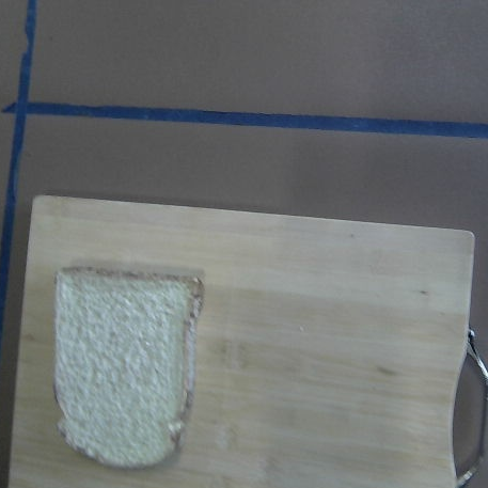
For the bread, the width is 10.2 centimeters.
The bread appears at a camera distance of 35.8 centimeters.
